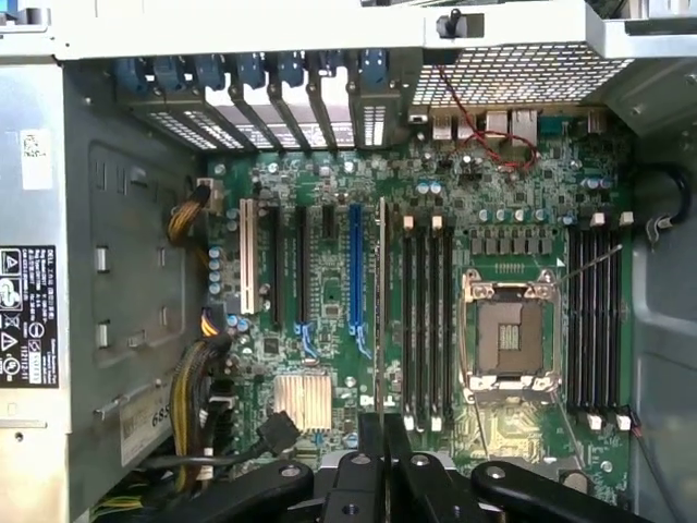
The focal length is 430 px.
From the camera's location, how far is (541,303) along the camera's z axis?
32.3 cm

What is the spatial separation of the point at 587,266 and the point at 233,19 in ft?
0.922

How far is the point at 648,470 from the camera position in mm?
303

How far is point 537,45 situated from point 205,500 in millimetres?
197

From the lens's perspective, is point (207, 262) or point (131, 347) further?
point (207, 262)

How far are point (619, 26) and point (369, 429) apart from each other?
0.199 meters

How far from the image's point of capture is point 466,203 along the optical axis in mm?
326

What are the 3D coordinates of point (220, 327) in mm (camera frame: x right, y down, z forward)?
(-97, 46, 325)

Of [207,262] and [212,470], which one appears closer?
[212,470]

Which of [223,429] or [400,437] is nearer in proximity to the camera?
[400,437]

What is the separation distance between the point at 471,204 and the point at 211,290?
208 mm

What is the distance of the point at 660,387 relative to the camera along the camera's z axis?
291mm

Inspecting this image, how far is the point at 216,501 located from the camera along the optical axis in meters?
0.086

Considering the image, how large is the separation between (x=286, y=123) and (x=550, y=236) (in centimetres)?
21.0

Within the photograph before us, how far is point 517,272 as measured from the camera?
325 millimetres

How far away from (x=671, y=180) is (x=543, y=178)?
7.8cm

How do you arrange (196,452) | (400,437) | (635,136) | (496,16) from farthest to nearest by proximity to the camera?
(635,136), (196,452), (496,16), (400,437)

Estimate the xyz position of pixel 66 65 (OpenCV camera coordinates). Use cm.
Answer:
(-12.4, -8.9, 18.8)

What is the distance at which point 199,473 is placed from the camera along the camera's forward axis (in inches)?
10.95

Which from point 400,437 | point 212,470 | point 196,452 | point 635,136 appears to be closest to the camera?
point 400,437

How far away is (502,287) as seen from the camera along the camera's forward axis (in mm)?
324

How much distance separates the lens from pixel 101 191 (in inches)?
8.45

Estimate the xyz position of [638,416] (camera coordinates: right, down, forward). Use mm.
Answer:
(216, 111, 314)
